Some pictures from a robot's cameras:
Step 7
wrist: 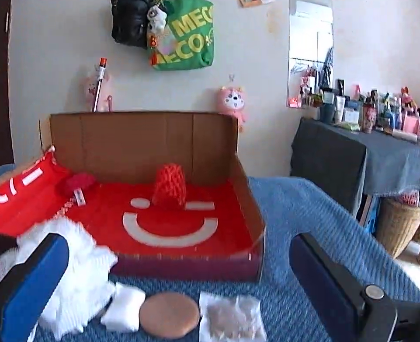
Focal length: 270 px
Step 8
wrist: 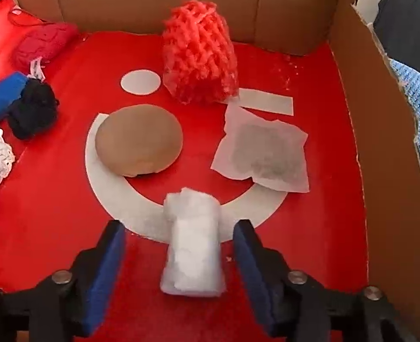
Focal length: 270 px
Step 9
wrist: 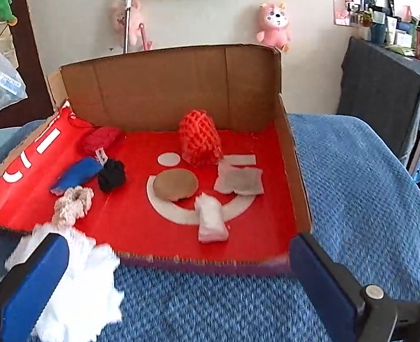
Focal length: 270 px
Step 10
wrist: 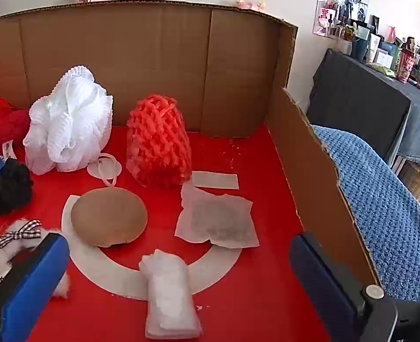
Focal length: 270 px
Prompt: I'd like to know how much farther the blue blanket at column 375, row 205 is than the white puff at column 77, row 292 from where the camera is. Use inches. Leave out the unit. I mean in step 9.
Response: 5.1

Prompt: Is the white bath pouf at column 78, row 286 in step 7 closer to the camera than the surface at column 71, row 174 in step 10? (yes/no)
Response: yes

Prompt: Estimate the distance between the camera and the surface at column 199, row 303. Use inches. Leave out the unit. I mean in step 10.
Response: 5.6

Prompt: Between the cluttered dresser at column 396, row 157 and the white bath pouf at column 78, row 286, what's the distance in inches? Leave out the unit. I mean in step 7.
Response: 44.6

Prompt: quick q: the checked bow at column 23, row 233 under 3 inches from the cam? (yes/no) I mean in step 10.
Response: no

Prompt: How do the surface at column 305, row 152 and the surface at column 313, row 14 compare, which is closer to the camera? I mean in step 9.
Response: surface at column 305, row 152

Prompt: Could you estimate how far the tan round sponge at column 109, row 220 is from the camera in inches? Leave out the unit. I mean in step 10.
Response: 6.7

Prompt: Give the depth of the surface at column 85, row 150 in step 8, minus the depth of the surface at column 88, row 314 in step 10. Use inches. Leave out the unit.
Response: 1.4

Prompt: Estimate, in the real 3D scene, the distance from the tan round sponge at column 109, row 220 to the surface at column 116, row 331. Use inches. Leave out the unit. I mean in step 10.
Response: 3.0

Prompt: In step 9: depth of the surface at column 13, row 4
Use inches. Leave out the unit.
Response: 39.1

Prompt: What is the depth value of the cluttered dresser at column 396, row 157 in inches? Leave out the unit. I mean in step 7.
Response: 35.3

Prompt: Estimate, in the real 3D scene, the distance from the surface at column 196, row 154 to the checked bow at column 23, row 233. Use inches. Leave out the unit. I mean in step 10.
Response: 6.9

